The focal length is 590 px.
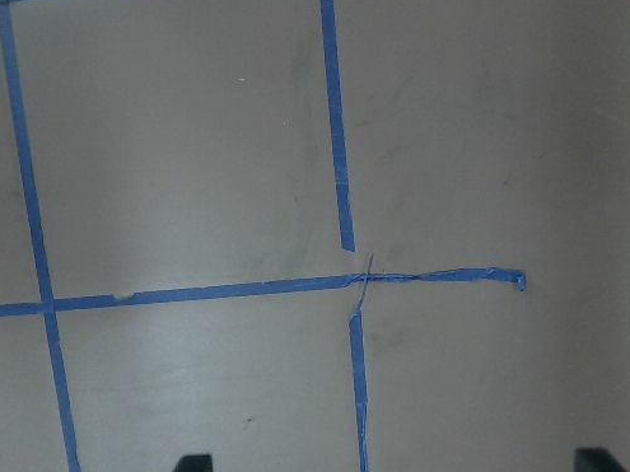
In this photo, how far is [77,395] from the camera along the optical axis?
0.492 meters

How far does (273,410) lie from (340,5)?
1.044ft

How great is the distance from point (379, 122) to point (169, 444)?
0.312 meters

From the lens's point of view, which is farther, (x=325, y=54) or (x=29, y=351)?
(x=29, y=351)

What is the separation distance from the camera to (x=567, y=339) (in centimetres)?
45.4

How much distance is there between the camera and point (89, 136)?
0.464 m

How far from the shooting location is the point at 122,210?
0.469m

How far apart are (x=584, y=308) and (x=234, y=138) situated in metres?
0.301

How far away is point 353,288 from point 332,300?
0.063 ft

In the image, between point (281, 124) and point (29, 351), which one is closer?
point (281, 124)

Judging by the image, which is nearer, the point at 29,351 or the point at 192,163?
the point at 192,163

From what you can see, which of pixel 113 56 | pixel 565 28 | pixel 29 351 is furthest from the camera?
pixel 29 351

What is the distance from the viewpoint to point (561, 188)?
44.0cm

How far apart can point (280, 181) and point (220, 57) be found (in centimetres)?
10.1

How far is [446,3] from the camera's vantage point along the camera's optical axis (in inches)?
16.92

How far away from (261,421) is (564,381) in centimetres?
24.6

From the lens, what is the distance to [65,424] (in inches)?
19.54

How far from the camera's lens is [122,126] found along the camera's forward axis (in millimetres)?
461

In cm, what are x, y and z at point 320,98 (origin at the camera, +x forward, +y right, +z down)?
(44.6, 0.4, -10.3)

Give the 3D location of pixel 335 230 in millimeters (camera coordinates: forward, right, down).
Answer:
(458, 16, -4)

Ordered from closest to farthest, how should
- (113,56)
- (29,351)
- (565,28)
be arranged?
(565,28)
(113,56)
(29,351)

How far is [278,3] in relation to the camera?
0.440 meters

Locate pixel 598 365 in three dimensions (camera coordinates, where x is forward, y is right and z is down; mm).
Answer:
(455, 225, 103)
